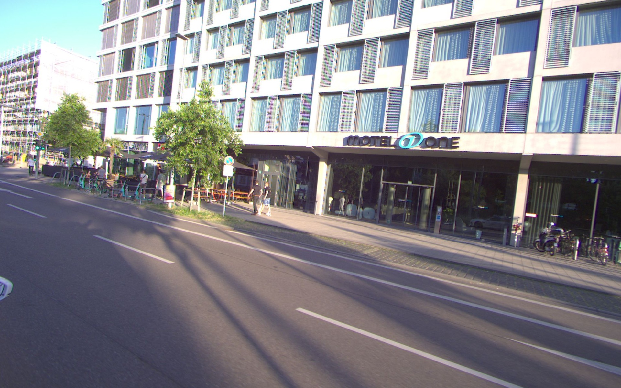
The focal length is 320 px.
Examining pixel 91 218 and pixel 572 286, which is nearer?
pixel 572 286

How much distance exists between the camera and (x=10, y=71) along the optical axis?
212ft

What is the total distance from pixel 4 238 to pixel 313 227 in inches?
431

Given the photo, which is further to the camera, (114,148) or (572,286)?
(114,148)

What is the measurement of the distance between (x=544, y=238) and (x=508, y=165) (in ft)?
12.8

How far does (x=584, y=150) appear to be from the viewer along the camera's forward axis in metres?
13.0

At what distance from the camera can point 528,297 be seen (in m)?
7.52

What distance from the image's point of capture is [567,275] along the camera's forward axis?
10.0m

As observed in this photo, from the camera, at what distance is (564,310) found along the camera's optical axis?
6.67m

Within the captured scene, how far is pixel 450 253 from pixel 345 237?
403cm

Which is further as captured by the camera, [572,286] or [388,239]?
[388,239]

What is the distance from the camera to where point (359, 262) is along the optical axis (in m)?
9.06

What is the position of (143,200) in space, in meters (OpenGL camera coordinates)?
(-9.87, 0.10, -18.75)

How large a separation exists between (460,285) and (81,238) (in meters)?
8.90

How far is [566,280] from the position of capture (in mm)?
9377

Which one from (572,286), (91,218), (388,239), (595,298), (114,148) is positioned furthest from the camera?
(114,148)

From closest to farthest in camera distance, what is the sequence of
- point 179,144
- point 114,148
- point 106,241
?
point 106,241 < point 179,144 < point 114,148

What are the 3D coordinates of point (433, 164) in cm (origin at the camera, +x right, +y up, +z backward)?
(695, 213, -1831)

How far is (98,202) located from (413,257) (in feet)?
50.0

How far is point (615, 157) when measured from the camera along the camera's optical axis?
1270 cm

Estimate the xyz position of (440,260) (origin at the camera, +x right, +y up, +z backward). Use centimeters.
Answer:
(426, -184, -1059)

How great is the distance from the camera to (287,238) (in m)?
11.9

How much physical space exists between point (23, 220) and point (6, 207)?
9.88 ft
